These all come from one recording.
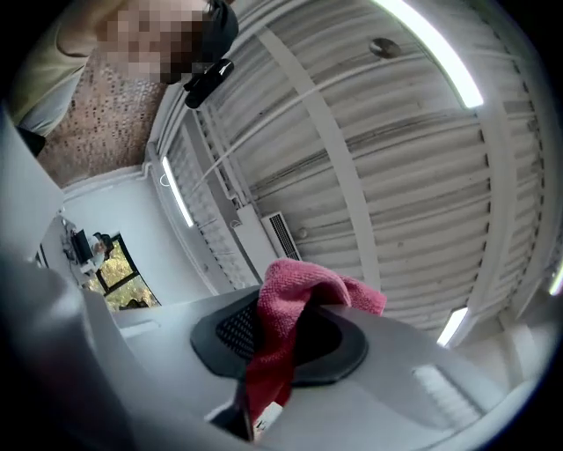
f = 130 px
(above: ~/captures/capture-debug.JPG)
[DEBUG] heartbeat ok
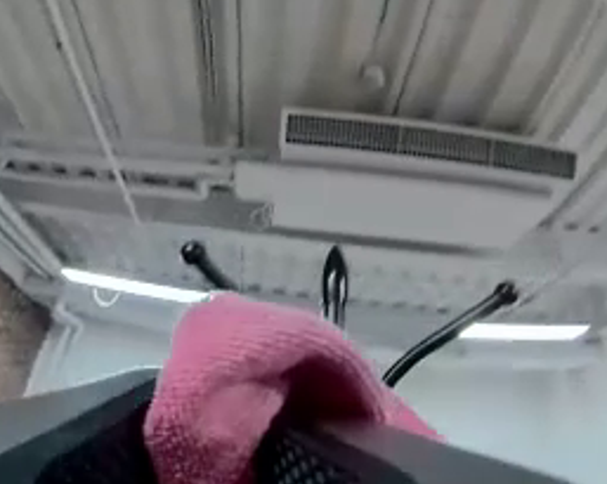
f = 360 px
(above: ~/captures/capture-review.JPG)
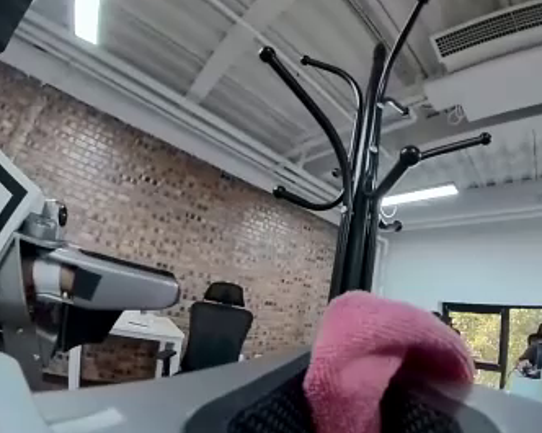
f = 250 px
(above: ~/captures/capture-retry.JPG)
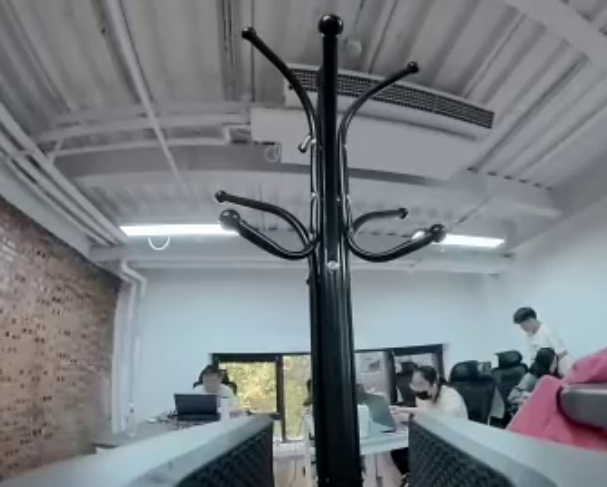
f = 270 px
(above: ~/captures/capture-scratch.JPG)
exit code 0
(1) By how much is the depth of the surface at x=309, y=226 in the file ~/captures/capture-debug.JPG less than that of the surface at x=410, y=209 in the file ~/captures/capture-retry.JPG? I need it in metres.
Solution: 1.43
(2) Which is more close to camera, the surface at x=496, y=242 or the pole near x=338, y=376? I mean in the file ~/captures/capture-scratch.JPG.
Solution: pole near x=338, y=376
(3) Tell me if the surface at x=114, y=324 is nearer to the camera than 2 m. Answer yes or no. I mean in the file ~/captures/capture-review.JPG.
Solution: no
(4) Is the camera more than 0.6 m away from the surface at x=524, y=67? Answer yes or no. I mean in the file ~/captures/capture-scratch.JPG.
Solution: yes
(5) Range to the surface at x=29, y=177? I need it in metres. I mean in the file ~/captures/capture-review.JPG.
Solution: 1.68
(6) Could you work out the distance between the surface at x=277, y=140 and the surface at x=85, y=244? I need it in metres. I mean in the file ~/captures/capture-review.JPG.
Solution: 2.37
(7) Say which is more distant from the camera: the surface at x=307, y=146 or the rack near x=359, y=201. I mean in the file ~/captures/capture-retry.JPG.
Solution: surface at x=307, y=146
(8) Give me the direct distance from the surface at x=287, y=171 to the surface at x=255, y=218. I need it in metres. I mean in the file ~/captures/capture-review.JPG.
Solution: 0.31
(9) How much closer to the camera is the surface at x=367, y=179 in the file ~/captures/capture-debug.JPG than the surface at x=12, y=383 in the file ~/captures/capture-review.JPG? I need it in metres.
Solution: 1.58
